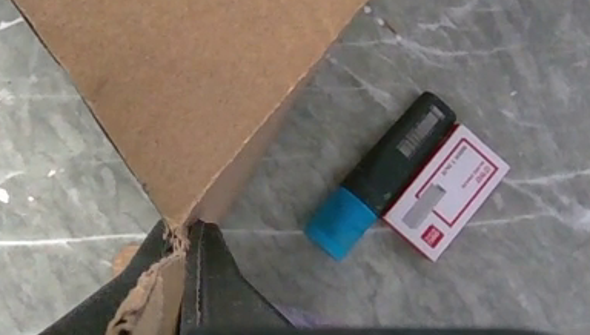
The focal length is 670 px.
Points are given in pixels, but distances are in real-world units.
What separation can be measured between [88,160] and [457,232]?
205 millimetres

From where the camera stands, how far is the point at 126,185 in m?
0.36

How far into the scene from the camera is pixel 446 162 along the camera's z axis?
1.234 ft

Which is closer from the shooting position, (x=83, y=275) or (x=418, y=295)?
(x=83, y=275)

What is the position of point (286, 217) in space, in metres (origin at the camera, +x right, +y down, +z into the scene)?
(-0.006, 0.028, 0.373)

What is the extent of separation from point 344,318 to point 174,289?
0.29m

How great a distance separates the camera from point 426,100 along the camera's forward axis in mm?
379

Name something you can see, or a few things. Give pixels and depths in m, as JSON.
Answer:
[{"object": "blue-capped marker", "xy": [374, 179], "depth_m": 0.369}]

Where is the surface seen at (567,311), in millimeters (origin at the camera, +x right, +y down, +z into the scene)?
(155, 82, 404)

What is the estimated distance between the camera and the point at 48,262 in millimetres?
348

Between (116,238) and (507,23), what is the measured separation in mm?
255

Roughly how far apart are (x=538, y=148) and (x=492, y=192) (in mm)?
38

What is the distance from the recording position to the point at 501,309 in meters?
0.40

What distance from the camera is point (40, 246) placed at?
347mm

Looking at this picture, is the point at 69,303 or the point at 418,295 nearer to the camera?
the point at 69,303

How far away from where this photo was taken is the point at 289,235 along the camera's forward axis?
1.226 feet

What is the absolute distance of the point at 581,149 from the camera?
0.41m
